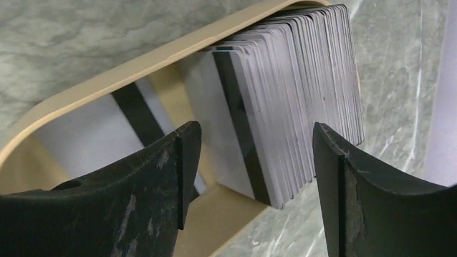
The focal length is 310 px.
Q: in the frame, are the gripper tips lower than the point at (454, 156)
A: no
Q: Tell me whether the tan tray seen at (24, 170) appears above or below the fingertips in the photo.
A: below
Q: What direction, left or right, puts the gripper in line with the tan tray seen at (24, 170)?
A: left
